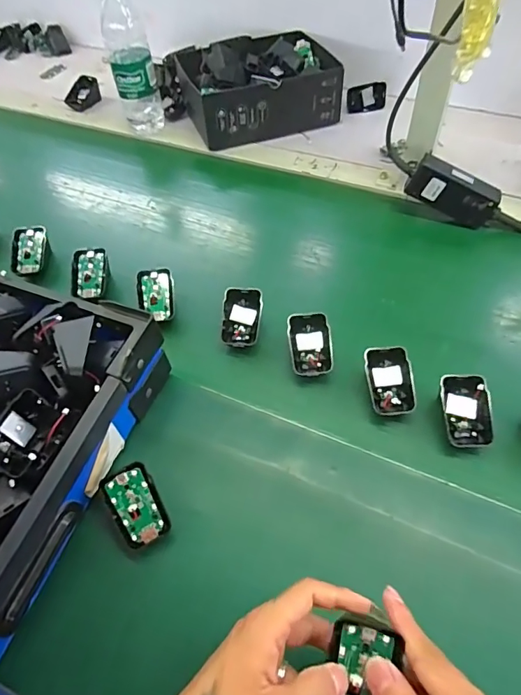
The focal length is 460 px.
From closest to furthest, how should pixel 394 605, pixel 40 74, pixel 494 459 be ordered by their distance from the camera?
1. pixel 394 605
2. pixel 494 459
3. pixel 40 74

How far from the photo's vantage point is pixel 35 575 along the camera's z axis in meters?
0.373

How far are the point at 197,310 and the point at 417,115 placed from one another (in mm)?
375

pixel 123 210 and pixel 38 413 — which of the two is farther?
pixel 123 210

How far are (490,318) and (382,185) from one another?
0.256 m

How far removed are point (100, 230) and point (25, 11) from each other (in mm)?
840

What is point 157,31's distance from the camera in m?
0.949

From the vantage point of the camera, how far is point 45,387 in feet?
1.403

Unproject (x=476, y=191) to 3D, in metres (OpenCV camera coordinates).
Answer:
(0.280, -0.201, 0.595)

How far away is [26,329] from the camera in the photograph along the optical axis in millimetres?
445

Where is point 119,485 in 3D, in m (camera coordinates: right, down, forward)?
(-0.123, 0.120, 0.401)

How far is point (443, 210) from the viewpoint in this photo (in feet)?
2.053

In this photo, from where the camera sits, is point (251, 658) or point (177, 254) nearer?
point (251, 658)

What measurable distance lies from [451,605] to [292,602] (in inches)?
6.89

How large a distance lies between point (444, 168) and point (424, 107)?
0.079 meters

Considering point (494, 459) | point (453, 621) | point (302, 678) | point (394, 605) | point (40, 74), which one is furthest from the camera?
point (40, 74)

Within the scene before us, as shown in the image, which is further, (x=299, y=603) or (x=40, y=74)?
(x=40, y=74)

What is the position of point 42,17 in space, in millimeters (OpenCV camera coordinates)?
(-509, -772, 1076)

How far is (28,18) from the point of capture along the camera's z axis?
1090mm

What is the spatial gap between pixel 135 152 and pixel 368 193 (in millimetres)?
422

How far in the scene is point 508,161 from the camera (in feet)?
2.382

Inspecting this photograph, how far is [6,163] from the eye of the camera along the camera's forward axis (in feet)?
4.858

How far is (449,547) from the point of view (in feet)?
1.302
